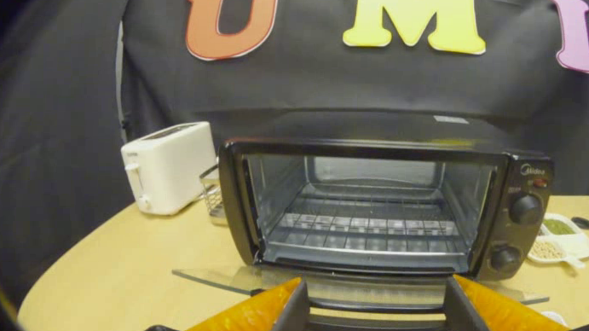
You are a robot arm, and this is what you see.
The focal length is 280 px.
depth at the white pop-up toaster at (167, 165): 49.8 cm
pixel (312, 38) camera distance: 59.4 cm
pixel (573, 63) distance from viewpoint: 37.4 cm
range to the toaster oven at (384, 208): 40.7 cm
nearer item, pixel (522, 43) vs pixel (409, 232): pixel (409, 232)
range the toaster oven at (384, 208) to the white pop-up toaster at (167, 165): 41.1 cm
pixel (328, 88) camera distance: 61.4 cm
